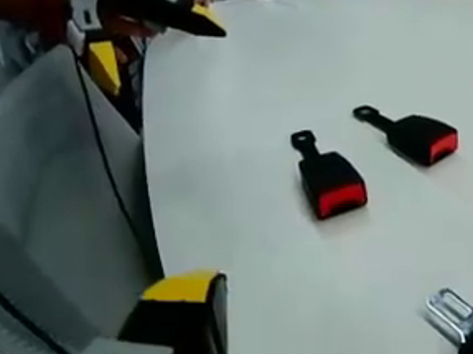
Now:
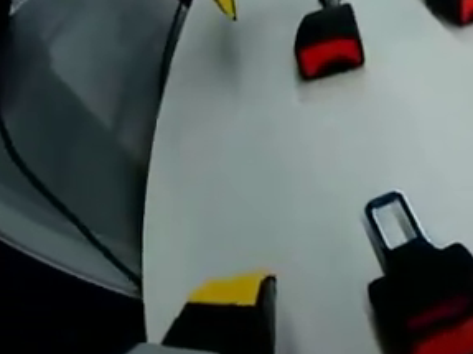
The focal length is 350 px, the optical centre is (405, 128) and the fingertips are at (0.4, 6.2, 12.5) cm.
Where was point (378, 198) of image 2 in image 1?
[435, 295]
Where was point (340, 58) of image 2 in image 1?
[349, 200]
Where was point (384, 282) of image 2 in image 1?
[472, 337]
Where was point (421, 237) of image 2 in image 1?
out of view
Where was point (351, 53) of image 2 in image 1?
[359, 196]
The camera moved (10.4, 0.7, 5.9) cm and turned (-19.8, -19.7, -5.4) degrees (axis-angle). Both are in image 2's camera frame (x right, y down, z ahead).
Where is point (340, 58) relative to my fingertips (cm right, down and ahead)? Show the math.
Same point in image 1: (349, 200)
Lens distortion: small
With the camera's turn undone = (349, 200) rotated by (19.8, 19.7, 5.4) degrees = (471, 77)
Shift in x = 471 - 340 = 131 px
Pixels from centre = 471 - 405 = 66 px
Depth = (focal length × move right - pixels from centre × move ahead) / shift = (350 × 10.4 - 66 × 5.9) / 131 = (3640 - 389.4) / 131 = 3250.6 / 131 = 24.8 cm
Right of the camera ≈ -4.7 cm
Down from the camera ≈ -5.1 cm
Offset = (right, down, depth) - fingertips = (-4.7, -5.1, 24.8) - (0.4, 6.2, 12.5) = (-5.1, -11.3, 12.3) cm
Between the fingers? no
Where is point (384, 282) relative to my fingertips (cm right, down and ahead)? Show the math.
Same point in image 1: (472, 337)
Lens distortion: large, but it mostly cancels out here
With the camera's turn undone = (472, 337) rotated by (19.8, 19.7, 5.4) degrees = (577, 220)
Shift in x = 577 - 384 = 193 px
Pixels from centre = 577 - 405 = 172 px
Depth = (focal length × move right - pixels from centre × move ahead) / shift = (350 × 10.4 - 172 × 5.9) / 193 = (3640 - 1014.8) / 193 = 2625.2 / 193 = 13.6 cm
Right of the camera ≈ -0.9 cm
Down from the camera ≈ 6.4 cm
Offset = (right, down, depth) - fingertips = (-0.9, 6.4, 13.6) - (0.4, 6.2, 12.5) = (-1.3, 0.2, 1.1) cm
Between the fingers? maybe
